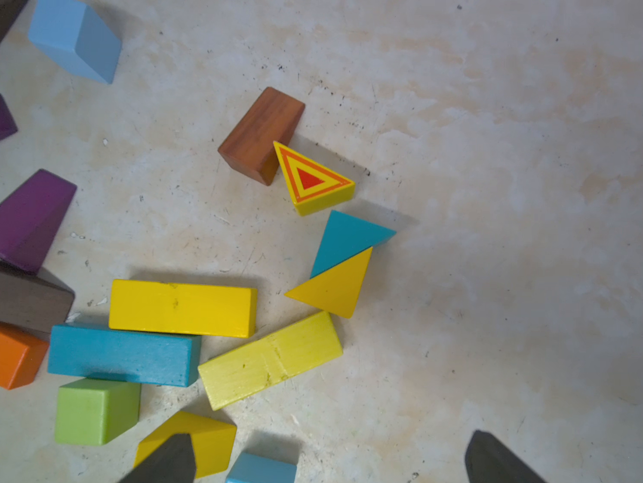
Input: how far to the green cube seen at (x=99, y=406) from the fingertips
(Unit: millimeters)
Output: 155 millimeters
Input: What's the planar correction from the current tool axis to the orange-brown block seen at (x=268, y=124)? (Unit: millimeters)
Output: 44 millimeters to the left, then 85 millimeters up
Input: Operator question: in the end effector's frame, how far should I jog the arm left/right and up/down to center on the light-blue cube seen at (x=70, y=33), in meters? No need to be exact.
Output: 0.16 meters to the left, then 0.13 meters up
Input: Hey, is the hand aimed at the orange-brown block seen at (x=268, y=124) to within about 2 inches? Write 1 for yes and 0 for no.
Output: 0
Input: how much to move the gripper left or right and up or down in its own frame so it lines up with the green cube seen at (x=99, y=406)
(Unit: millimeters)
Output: 136 millimeters to the left, then 50 millimeters down
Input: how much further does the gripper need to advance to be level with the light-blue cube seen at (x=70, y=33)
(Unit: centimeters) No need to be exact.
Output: 15 centimeters
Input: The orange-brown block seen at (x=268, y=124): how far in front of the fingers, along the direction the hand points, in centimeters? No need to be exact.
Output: 15 centimeters
